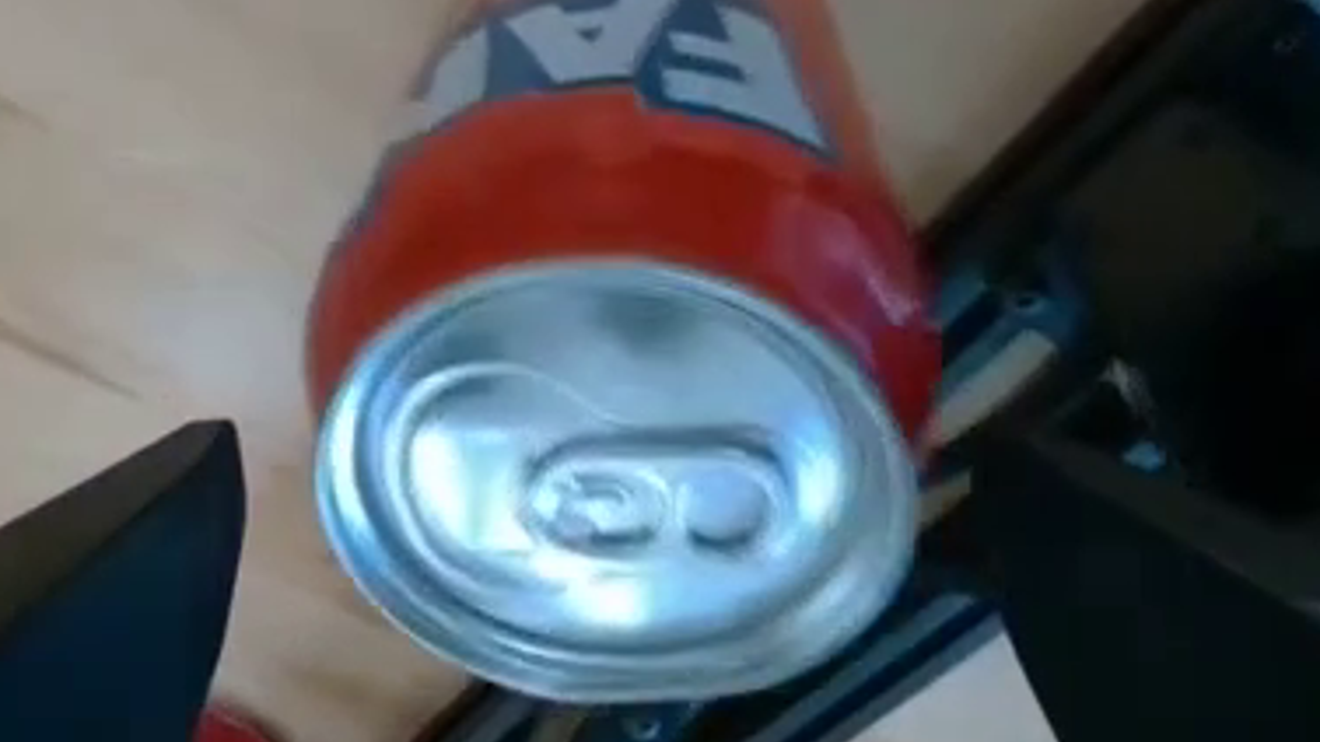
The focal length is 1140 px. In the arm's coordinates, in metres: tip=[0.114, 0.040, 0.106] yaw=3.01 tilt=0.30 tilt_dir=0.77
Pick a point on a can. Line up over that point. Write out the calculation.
Can: pixel (628, 358)
Going straight down, the gripper lands at: (628, 475)
Offset right in the picture ≈ 0.000 m
Offset up in the picture ≈ 0.017 m
Picture right, in the arm's axes = (cos(yaw), sin(yaw)) = (cos(3.01), sin(3.01)) = (-0.991, 0.131)
Picture up, in the arm's axes = (-sin(yaw), cos(yaw)) = (-0.131, -0.991)
Move = offset right · picture right + offset up · picture up = 0.000 · (-0.991, 0.131) + 0.017 · (-0.131, -0.991) = (-0.002, -0.017) m
New position = tip + move = (0.114, 0.040) + (-0.002, -0.017) = (0.112, 0.023) m
Distance to move = √((-0.002)² + (-0.017)²) = 0.017 m
Lined up to begin with (within 0.02 m)? 0.017 < 0.02, so yes
